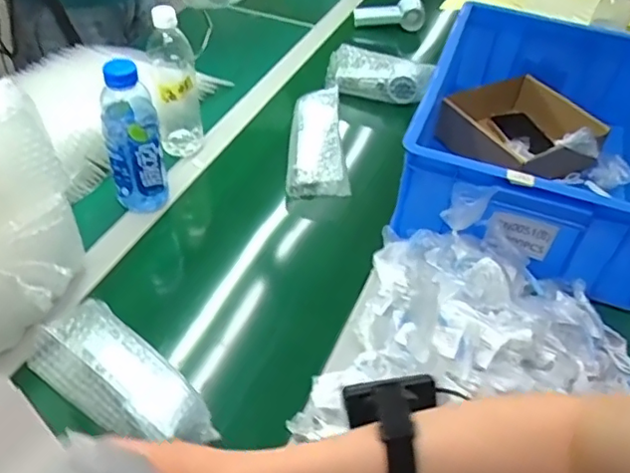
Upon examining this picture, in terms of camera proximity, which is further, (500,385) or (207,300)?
(207,300)

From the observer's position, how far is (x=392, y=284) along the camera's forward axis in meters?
0.716

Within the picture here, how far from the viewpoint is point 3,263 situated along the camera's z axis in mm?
592

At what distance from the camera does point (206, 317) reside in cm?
108.7

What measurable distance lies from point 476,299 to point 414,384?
260 mm

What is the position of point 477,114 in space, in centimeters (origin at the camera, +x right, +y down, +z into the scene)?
(29.0, -21.9, 102.4)

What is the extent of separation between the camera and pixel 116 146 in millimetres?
733

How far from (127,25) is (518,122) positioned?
0.807 m

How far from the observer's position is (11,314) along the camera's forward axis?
1.947 feet

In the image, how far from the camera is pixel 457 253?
70.6cm

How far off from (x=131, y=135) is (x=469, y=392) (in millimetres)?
498

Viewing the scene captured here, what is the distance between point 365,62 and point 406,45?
30.3 centimetres

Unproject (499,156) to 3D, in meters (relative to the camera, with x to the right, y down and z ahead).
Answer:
(0.274, -0.119, 0.853)

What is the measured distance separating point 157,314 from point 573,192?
2.375 ft

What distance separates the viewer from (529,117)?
3.267 ft

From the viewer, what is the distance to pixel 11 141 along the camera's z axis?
556mm

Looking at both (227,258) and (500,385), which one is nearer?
(500,385)

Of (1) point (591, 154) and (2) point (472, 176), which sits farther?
(1) point (591, 154)

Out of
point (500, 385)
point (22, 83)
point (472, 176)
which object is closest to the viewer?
point (500, 385)

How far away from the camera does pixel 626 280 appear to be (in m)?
0.708

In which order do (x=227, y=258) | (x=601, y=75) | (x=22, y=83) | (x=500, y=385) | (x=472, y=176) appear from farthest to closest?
(x=227, y=258)
(x=601, y=75)
(x=22, y=83)
(x=472, y=176)
(x=500, y=385)

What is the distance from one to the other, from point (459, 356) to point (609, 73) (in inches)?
25.71

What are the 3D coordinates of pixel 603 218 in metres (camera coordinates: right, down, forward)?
(0.325, -0.020, 0.644)
